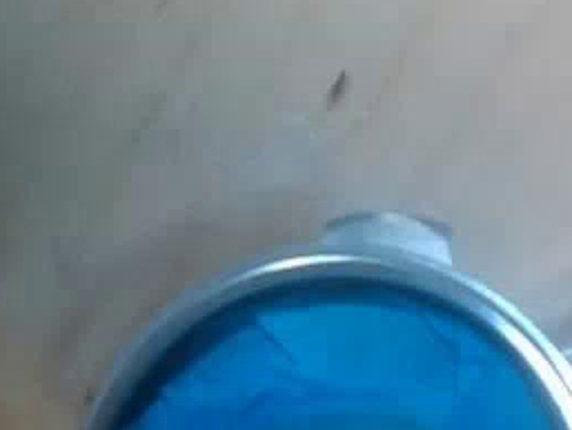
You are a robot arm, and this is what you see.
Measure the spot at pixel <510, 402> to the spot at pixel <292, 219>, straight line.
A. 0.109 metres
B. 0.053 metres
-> B
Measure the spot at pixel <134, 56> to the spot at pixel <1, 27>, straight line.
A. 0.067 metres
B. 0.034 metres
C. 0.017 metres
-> C
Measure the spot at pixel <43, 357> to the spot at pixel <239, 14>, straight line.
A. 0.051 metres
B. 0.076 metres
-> A
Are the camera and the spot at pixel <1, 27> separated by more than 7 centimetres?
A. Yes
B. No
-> A
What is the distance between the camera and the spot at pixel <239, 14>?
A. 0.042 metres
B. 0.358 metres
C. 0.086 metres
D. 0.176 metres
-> D
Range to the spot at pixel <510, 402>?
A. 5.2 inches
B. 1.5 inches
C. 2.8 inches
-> A
